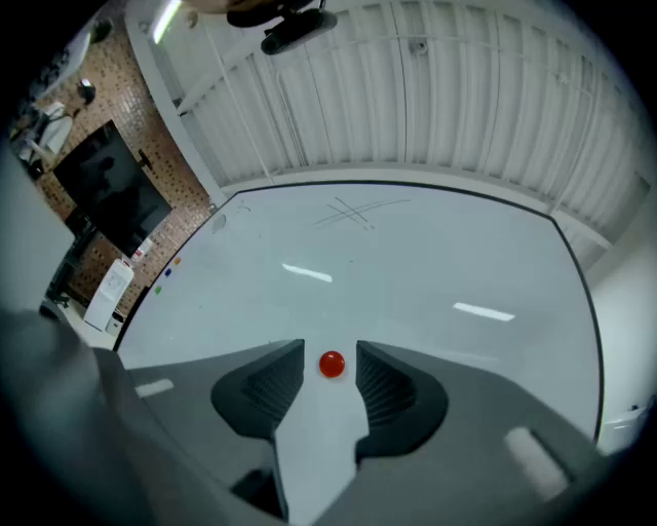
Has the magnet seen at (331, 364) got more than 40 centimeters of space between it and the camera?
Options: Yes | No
No

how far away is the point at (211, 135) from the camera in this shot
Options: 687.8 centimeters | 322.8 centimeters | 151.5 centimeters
151.5 centimeters

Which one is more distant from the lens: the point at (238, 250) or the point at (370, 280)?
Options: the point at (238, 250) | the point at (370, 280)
the point at (238, 250)

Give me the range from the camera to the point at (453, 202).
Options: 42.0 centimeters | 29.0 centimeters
29.0 centimeters

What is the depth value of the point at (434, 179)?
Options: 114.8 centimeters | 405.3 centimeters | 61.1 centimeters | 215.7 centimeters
114.8 centimeters

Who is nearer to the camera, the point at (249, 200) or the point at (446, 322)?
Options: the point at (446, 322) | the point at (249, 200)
the point at (446, 322)

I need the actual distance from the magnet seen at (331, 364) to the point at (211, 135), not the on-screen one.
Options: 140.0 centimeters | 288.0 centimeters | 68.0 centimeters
288.0 centimeters

